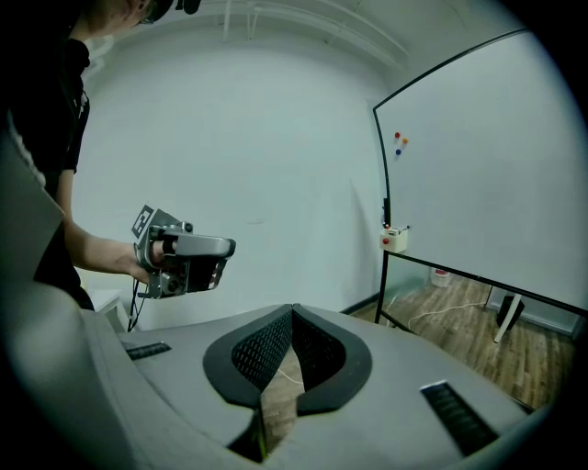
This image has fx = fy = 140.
<question>3000 millimeters — is pixel x=371, y=305 closer than that to the camera?</question>
<answer>Yes</answer>
<question>From this vantage point, how far off is pixel x=288, y=287? Use a full sentence.</question>
<answer>Relative to the camera, pixel x=288, y=287 sits at a depth of 1049 millimeters.</answer>
<question>Say the depth of pixel x=330, y=137. Tell me briefly.</question>
<answer>Pixel x=330, y=137 appears at a camera distance of 1030 millimeters.</answer>
<question>Could you work out the distance between pixel x=371, y=305 and pixel x=345, y=235? Use a full sentence.</question>
<answer>Measured in 3D, the distance from pixel x=371, y=305 to pixel x=345, y=235 is 991 millimeters.</answer>
<question>Pixel x=331, y=150 closer than 400 millimeters to the lens?</question>
<answer>No</answer>
<question>How much distance separates the camera from pixel x=361, y=226? Tell me briefly.</question>
<answer>Measured from the camera, pixel x=361, y=226 is 1229 millimeters away.</answer>
<question>For this image, determine the depth of pixel x=267, y=262. Tell me briefly.</question>
<answer>Judging by eye, pixel x=267, y=262 is 973 millimeters from the camera.</answer>
<question>Can you tell how far pixel x=345, y=235 is from the camera? Tell me briefly.</question>
<answer>In camera coordinates, pixel x=345, y=235 has a depth of 1176 millimeters.</answer>
